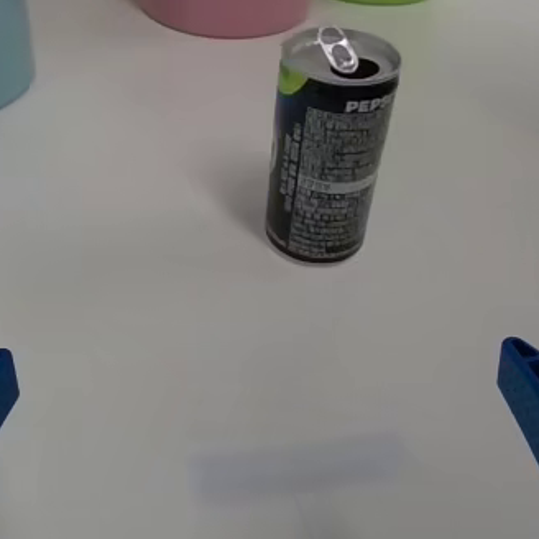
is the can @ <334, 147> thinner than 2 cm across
No

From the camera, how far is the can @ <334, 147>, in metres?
Roughly 0.279 m

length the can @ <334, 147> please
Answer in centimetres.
Roughly 11.3 cm

